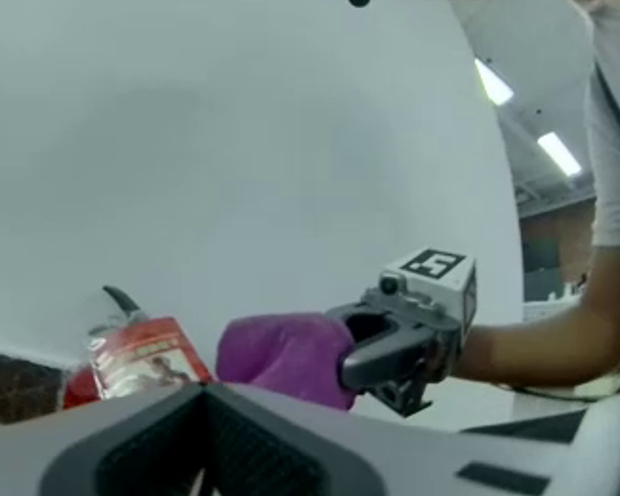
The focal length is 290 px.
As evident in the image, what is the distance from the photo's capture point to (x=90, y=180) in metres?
0.303

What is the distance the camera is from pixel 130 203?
1.084ft

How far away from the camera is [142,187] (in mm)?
342

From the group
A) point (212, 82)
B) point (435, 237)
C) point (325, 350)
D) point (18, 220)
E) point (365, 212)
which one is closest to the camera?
point (325, 350)

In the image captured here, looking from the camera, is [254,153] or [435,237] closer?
[254,153]

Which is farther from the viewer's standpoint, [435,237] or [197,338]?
[435,237]

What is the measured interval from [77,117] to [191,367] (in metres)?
0.390

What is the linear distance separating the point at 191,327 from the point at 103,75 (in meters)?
0.423

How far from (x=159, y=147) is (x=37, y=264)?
9.46 inches

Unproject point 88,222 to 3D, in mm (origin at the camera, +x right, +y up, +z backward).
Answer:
(-282, 34, -295)

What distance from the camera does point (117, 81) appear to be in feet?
1.122

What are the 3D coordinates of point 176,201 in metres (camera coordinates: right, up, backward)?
(-0.182, 0.067, -0.366)

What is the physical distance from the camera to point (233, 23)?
47.9 centimetres

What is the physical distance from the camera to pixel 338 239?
0.496 metres

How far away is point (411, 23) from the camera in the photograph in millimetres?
819

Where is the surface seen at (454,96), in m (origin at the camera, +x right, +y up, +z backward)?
(0.454, 0.435, -0.820)

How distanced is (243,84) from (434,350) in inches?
18.84

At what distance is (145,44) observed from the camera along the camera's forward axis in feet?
1.235

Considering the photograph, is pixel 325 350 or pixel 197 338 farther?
pixel 197 338

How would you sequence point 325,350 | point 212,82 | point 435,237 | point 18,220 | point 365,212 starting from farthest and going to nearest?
point 435,237 → point 365,212 → point 212,82 → point 18,220 → point 325,350

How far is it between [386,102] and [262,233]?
0.450m

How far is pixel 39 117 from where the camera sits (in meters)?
0.268

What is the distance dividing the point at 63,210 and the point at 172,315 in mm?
208
